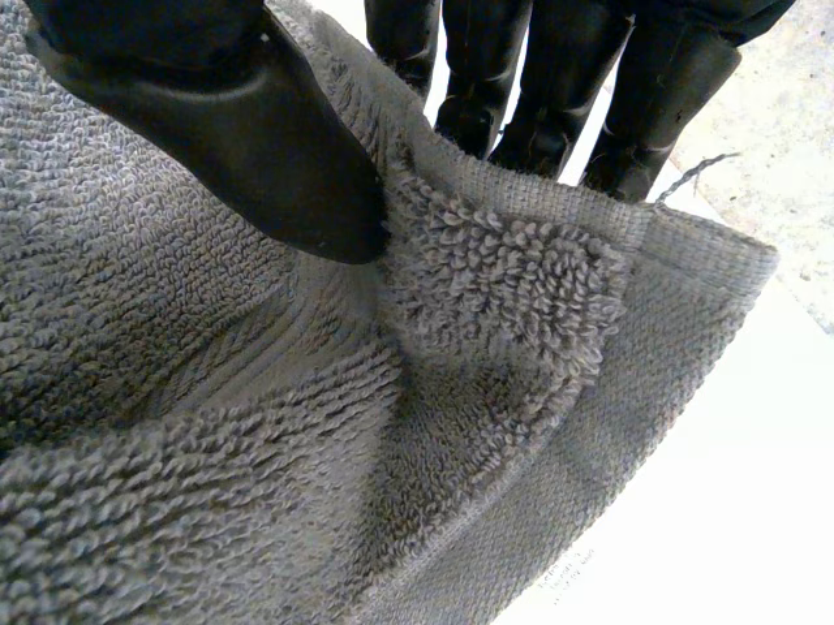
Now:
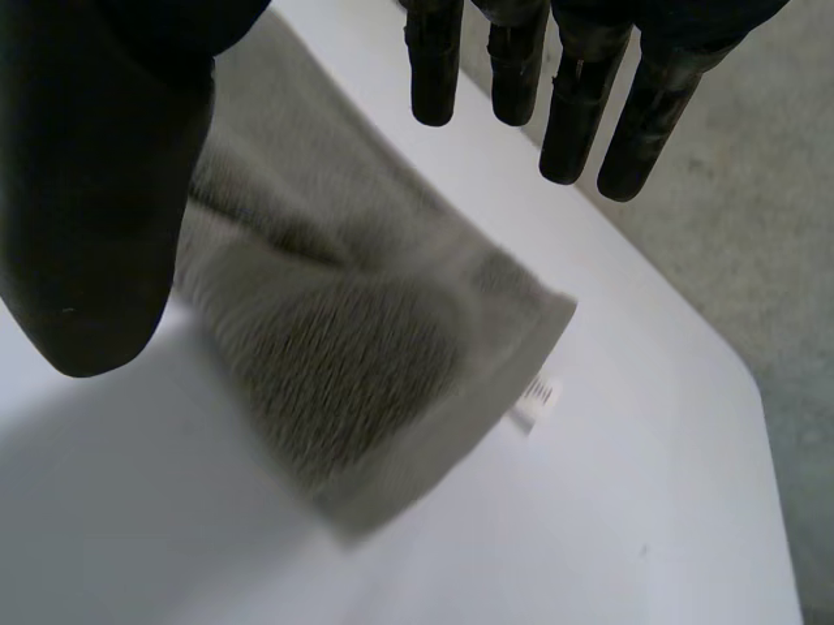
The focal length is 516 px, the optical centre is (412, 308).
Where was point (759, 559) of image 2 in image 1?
out of view
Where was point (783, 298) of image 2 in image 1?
out of view
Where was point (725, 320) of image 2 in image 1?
out of view
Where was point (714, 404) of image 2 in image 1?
out of view
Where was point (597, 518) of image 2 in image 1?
out of view
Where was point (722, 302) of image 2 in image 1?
out of view
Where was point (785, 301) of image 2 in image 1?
out of view
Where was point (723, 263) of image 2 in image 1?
out of view
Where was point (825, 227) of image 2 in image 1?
out of view
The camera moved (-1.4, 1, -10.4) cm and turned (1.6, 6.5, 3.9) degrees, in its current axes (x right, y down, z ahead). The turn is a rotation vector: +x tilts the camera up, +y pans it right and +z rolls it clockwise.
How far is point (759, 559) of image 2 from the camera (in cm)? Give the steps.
Match in image 1: out of view, so can't triangulate
Estimated depth ~ 42.7 cm
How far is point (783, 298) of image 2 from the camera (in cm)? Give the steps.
Match in image 1: out of view, so can't triangulate
Estimated depth ~ 56.6 cm
